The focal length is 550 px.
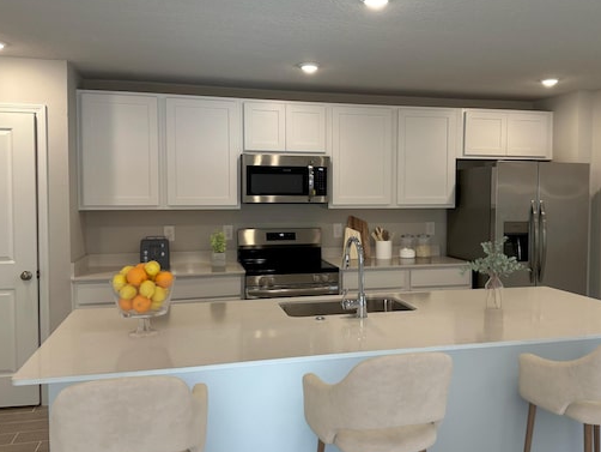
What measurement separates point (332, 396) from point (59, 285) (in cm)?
275

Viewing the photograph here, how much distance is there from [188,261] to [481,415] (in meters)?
2.92

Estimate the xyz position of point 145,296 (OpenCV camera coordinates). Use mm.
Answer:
(-603, 275, 2205)

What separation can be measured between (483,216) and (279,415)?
2899 mm

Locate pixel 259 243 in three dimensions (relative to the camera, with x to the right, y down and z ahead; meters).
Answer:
(-0.35, 0.15, 4.83)

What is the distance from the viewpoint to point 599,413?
83.8 inches

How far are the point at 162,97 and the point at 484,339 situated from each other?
122 inches

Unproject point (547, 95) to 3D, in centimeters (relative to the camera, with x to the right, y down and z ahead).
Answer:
(228, -120, 497)

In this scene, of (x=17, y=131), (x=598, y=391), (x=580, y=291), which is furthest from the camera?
(x=580, y=291)

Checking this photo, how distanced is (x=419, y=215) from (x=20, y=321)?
3.40 m

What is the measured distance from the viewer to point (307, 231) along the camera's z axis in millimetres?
4928

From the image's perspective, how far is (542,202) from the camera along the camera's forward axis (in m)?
4.43

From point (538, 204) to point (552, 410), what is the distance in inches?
102

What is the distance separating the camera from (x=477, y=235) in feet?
15.2

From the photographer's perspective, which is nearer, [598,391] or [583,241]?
[598,391]

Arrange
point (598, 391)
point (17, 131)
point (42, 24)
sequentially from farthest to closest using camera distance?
point (17, 131) → point (42, 24) → point (598, 391)

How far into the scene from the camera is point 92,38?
3.31 m

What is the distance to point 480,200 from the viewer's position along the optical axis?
15.0 ft

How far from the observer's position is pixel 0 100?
381 centimetres

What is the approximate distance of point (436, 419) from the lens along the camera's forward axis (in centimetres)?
194

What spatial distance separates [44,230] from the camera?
3.92 m

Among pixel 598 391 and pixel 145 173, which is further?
pixel 145 173

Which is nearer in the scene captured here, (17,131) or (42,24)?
(42,24)
